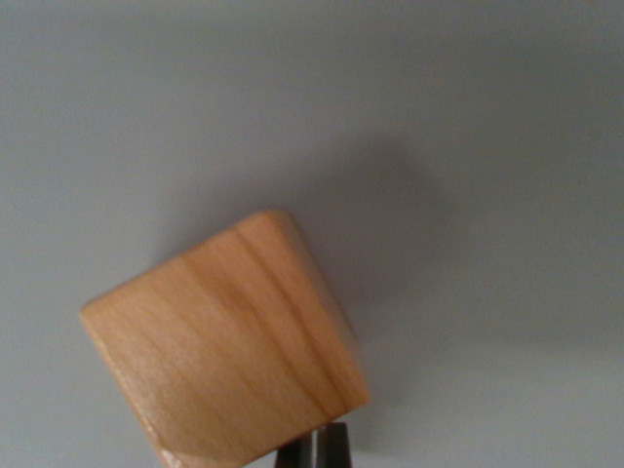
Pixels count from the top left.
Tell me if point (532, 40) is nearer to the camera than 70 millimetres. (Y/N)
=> N
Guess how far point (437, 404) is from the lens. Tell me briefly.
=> The estimated depth of point (437, 404) from the camera is 158 millimetres.
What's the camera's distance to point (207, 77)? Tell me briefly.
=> From the lens, point (207, 77) is about 152 millimetres away.
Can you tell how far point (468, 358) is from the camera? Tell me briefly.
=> The range from the camera to point (468, 358) is 157 millimetres.
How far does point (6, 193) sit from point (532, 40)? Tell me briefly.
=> A straight line from point (532, 40) to point (6, 193) would be 139 millimetres long.
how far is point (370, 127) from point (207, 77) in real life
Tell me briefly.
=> Point (207, 77) and point (370, 127) are 43 millimetres apart.
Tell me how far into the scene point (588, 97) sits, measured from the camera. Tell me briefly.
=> From the lens, point (588, 97) is about 150 millimetres away.
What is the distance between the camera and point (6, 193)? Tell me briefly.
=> The camera sees point (6, 193) at a depth of 156 millimetres.
